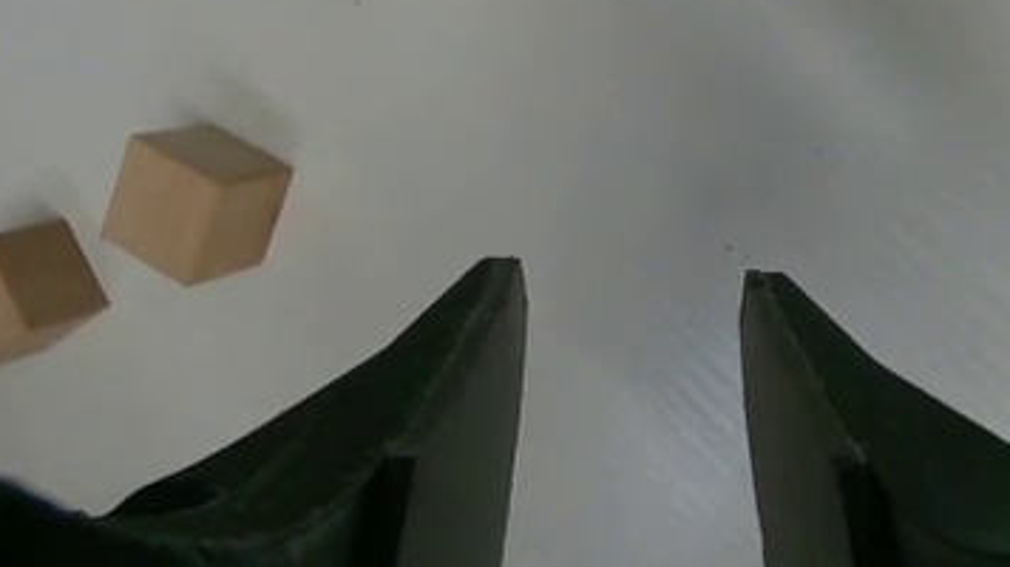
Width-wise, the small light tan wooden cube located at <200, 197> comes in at 1.6 in.
